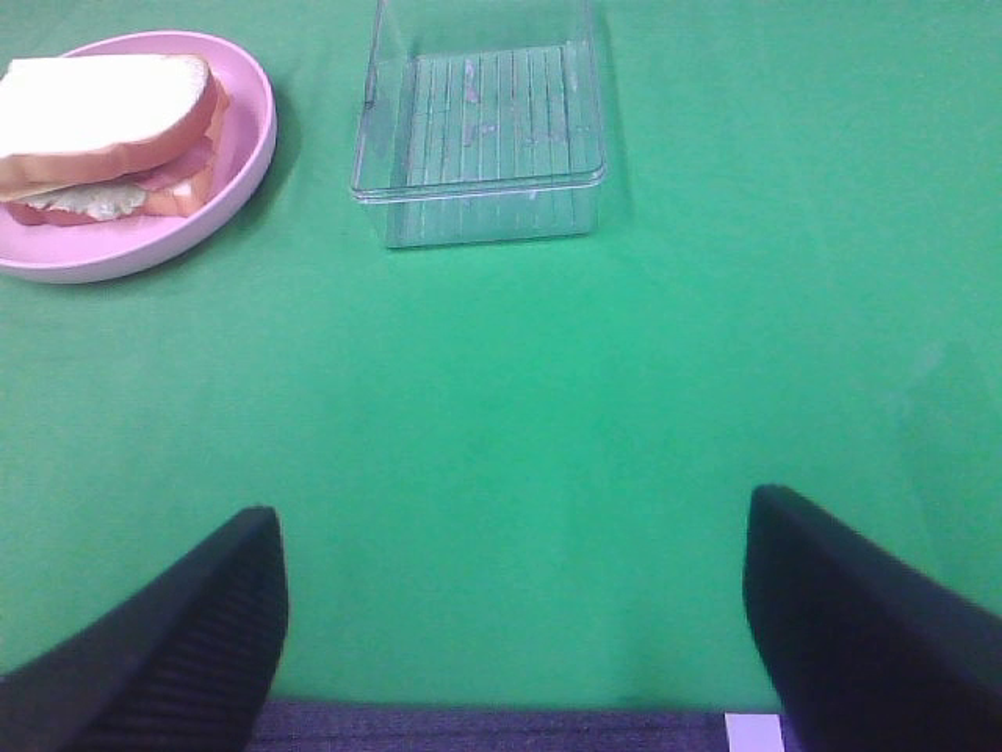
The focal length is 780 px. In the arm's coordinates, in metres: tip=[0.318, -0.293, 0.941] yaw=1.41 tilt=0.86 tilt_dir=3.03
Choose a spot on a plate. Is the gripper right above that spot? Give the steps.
Plate: pixel (122, 246)
Where the gripper would land: (518, 687)
Gap right in the image ≈ -0.221 m
Gap up in the image ≈ 0.238 m
Image right, in the arm's axes = (cos(yaw), sin(yaw)) = (cos(1.41), sin(1.41)) = (0.160, 0.987)
Image up, in the arm's axes = (-sin(yaw), cos(yaw)) = (-0.987, 0.160)
Move = gap right · image right + gap up · image up = -0.221 · (0.160, 0.987) + 0.238 · (-0.987, 0.160) = (-0.270, -0.180) m
Target = tip + move = (0.318, -0.293) + (-0.270, -0.180) = (0.048, -0.473) m
Distance to move = √((-0.270)² + (-0.180)²) = 0.324 m
Lined up (within 0.02 m)? 0.324 ≥ 0.02, so no
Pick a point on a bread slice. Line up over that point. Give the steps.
Bread slice: pixel (96, 118)
Where the gripper would land: (518, 687)
Gap right in the image ≈ -0.235 m
Gap up in the image ≈ 0.303 m
Image right, in the arm's axes = (cos(yaw), sin(yaw)) = (cos(1.41), sin(1.41)) = (0.160, 0.987)
Image up, in the arm's axes = (-sin(yaw), cos(yaw)) = (-0.987, 0.160)
Move = gap right · image right + gap up · image up = -0.235 · (0.160, 0.987) + 0.303 · (-0.987, 0.160) = (-0.337, -0.183) m
Target = tip + move = (0.318, -0.293) + (-0.337, -0.183) = (-0.019, -0.476) m
Distance to move = √((-0.337)² + (-0.183)²) = 0.383 m
Already lined up (within 0.02 m)? 0.383 ≥ 0.02, so no
